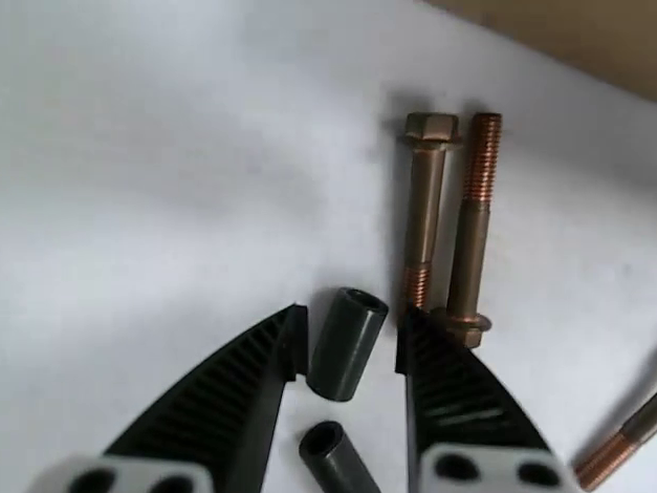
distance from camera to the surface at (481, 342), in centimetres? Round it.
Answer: 17cm
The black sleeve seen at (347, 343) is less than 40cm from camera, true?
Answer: Yep
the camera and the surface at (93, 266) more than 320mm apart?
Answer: Nope
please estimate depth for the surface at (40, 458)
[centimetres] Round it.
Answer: 17cm
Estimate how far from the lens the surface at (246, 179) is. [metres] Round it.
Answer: 0.15m
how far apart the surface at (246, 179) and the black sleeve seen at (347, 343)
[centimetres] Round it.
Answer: 6cm
